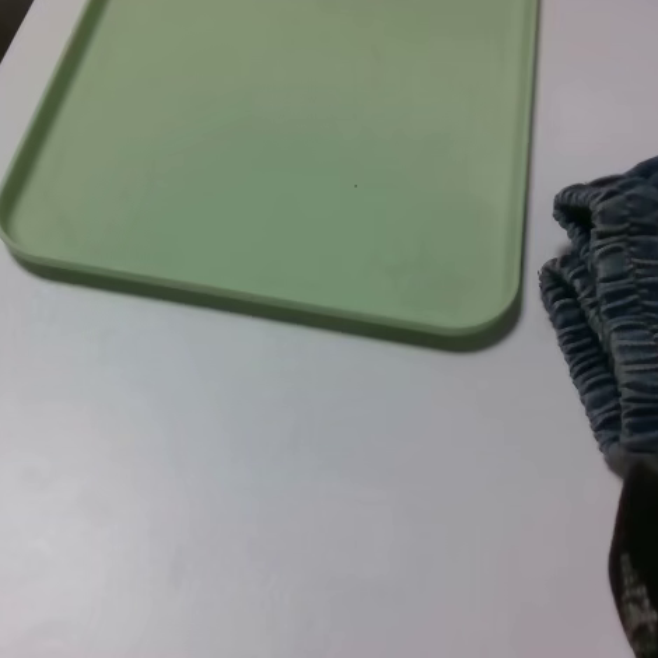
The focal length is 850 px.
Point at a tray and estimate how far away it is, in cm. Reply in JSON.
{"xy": [310, 150], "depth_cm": 45.2}
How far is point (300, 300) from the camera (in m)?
0.404
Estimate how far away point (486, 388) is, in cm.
38.1
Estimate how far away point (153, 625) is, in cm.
32.7
